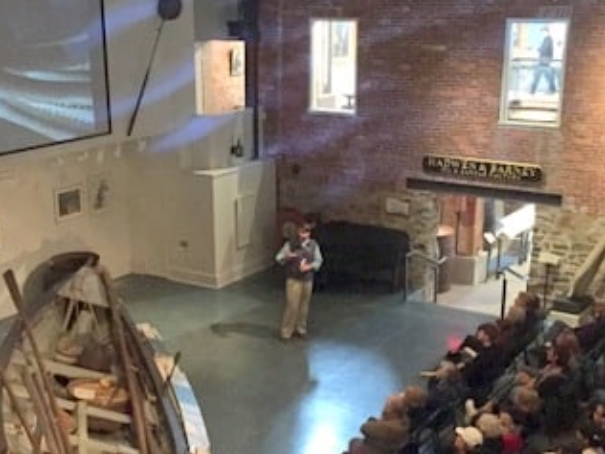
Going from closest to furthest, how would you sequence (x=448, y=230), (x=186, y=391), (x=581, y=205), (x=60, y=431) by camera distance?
1. (x=60, y=431)
2. (x=186, y=391)
3. (x=581, y=205)
4. (x=448, y=230)

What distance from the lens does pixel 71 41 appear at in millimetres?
9754

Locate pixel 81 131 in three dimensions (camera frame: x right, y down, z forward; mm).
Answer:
(-2139, -923, 10037)

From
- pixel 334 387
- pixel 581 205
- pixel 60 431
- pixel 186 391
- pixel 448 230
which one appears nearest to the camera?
pixel 60 431

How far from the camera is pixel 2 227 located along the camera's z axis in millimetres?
10873

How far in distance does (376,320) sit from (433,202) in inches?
74.8

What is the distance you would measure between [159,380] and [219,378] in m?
2.79

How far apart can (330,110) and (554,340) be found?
18.1ft

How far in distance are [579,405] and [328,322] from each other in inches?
148

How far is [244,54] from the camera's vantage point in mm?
13351

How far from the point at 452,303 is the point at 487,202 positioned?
7.72ft

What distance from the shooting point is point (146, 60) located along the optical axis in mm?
10715

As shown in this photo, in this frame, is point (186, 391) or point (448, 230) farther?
point (448, 230)

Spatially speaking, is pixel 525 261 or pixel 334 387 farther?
pixel 525 261

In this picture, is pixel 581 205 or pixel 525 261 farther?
pixel 525 261

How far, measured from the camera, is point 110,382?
24.0ft

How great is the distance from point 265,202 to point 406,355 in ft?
12.0

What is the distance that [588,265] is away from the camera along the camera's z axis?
11.2m

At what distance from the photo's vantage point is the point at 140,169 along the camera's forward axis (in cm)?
1276

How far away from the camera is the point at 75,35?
9.78m

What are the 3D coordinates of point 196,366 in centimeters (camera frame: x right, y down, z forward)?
(-102, 135, 988)

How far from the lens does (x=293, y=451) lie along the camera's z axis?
26.9ft

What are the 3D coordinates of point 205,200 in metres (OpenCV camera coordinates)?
(-1.15, -0.32, 12.38)
